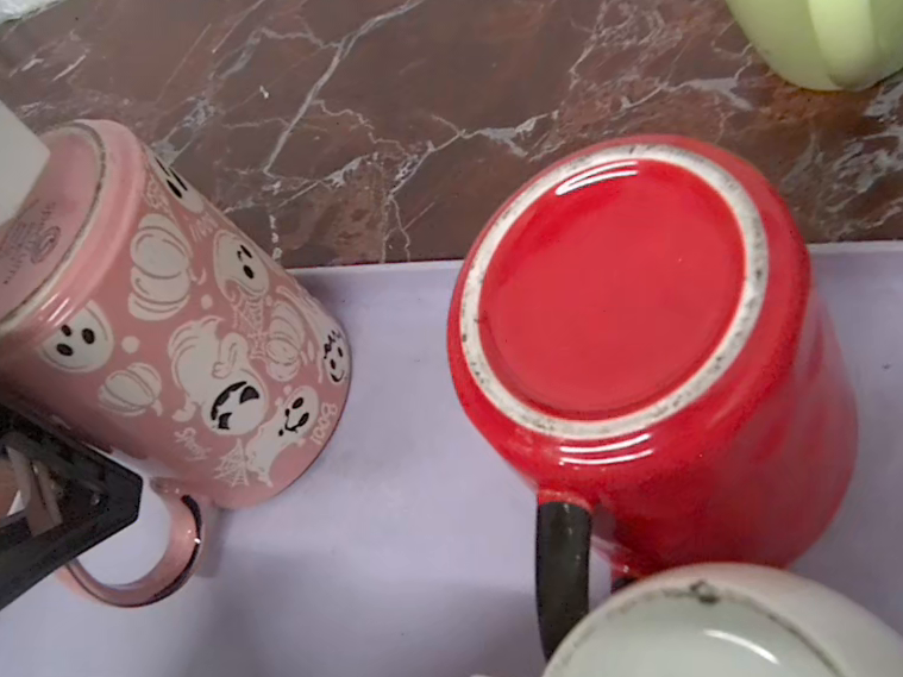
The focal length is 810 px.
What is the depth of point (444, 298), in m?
0.309
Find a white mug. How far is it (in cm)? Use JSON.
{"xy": [721, 659], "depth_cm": 11.6}
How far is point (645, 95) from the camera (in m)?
0.313
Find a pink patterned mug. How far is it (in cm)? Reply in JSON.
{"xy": [126, 313], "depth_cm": 23.2}
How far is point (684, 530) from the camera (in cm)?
18.0
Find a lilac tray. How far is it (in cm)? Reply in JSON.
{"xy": [356, 595], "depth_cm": 27.3}
